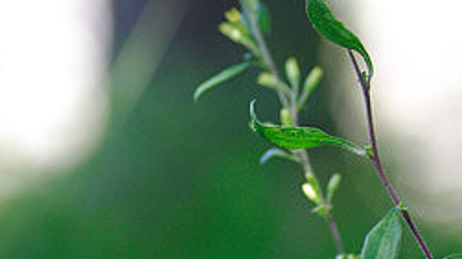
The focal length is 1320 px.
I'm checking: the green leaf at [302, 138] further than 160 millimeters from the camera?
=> Yes.
